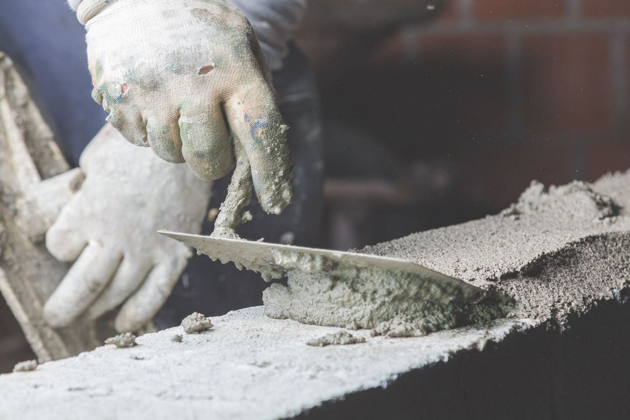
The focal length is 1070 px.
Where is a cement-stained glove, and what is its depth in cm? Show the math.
Pixel: (123, 233)
Opposite edges: (91, 318), (152, 153)
Apparent size = sqrt((152 - 91)^2 + (318 - 153)^2) = 176 px
True size: about 13.1 cm
Distance = focal length * true size / apparent size = 1070 * 13.1 / 176 = 79.6 cm
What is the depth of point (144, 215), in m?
0.80
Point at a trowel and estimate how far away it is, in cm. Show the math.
Pixel: (300, 255)
Opposite edges: (159, 232), (501, 298)
Apparent size = sqrt((501 - 159)^2 + (298 - 232)^2) = 348 px
True size: about 18.3 cm
Distance = focal length * true size / apparent size = 1070 * 18.3 / 348 = 56.3 cm
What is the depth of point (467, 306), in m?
0.56
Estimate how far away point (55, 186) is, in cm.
80.8
